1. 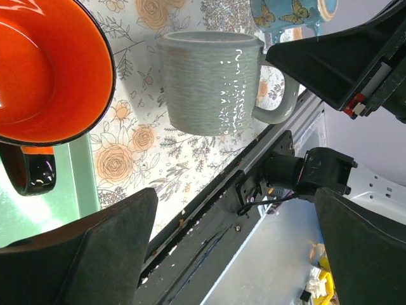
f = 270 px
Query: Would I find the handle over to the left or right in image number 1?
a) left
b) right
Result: a) left
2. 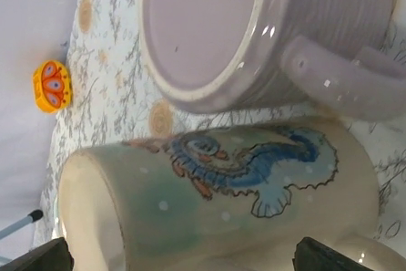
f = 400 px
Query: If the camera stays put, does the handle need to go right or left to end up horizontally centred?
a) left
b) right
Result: a) left
